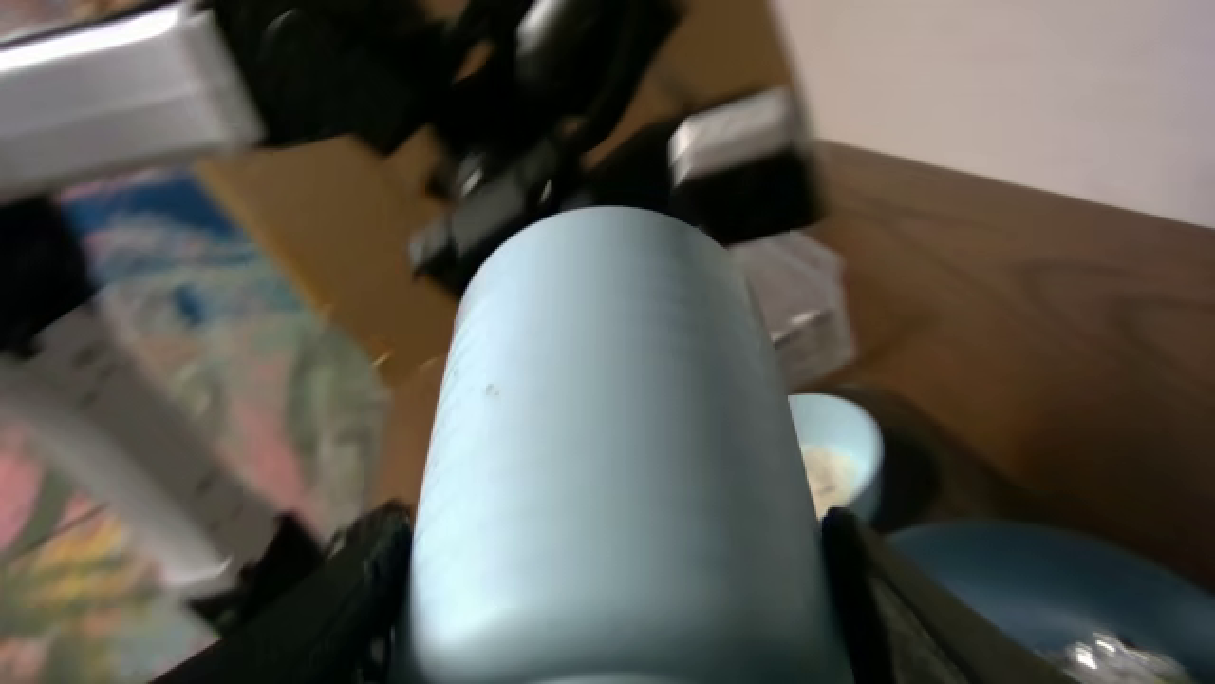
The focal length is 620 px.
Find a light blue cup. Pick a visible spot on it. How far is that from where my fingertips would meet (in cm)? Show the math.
Where the fingertips would meet: at (600, 565), depth ≈ 9.5 cm
Light blue cup: at (832, 424), depth ≈ 45.3 cm
Forward = object depth - fingertip depth = 45.3 - 9.5 = 35.8 cm
Right of the fingertips ≈ 17.0 cm
Down from the fingertips ≈ 2.8 cm
Distance = sqrt(forward^2 + right^2 + down^2) = sqrt(35.8^2 + 17.0^2 + 2.8^2) = 39.7 cm
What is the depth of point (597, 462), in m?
0.076
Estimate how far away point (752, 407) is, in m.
0.091
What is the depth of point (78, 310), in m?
0.348
